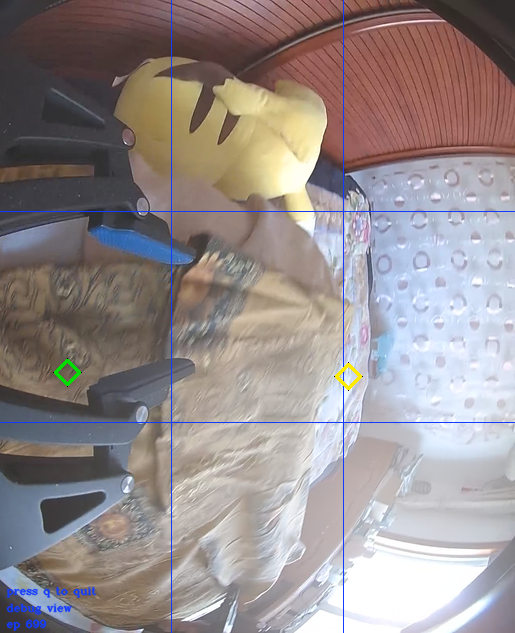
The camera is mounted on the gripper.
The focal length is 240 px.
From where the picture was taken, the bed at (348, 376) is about 1038 mm away.
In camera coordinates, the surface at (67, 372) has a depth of 111 mm.
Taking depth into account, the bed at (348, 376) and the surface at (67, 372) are 1119 mm apart.
